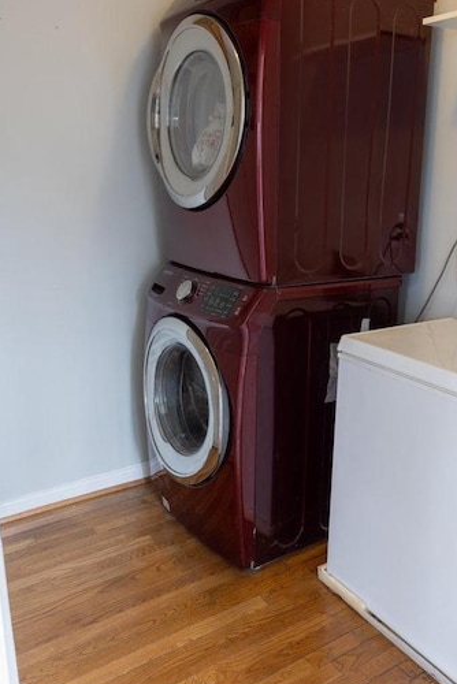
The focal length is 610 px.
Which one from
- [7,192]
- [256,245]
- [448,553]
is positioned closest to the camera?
[448,553]

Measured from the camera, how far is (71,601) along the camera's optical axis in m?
1.90

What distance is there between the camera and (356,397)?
167 centimetres

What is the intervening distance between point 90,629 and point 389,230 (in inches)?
59.1

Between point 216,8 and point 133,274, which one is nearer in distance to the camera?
point 216,8

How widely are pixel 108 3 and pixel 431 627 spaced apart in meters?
2.18

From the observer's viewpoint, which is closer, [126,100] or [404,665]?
[404,665]

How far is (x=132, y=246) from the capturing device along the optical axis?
2.38m

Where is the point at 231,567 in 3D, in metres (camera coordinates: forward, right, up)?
(2.02, 0.02, -0.73)

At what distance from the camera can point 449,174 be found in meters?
2.00

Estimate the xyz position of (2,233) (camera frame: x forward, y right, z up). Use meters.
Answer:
(2.12, -0.75, 0.37)

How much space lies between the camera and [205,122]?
1.88m

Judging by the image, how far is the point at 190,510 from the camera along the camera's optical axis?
2.12 meters

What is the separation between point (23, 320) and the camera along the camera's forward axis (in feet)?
7.29

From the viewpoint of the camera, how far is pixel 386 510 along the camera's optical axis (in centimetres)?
161

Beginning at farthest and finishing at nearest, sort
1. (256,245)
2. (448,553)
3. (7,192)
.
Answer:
1. (7,192)
2. (256,245)
3. (448,553)

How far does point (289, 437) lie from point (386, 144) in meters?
0.97

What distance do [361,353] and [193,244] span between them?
0.70 metres

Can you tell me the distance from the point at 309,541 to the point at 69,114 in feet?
5.52

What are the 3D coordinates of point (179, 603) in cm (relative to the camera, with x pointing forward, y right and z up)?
(186, -14, -77)

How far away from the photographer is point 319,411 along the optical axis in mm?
1971

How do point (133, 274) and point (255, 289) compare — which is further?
point (133, 274)

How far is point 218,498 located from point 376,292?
0.85 meters
